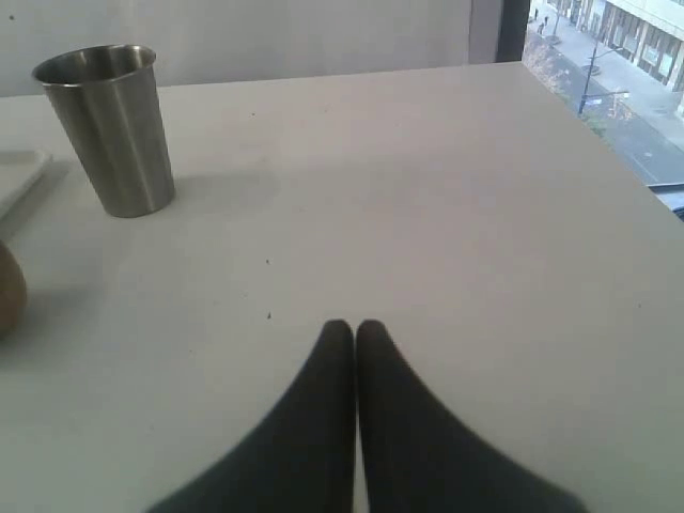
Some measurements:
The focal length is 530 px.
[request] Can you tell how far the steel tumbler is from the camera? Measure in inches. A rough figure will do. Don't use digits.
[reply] fifteen inches
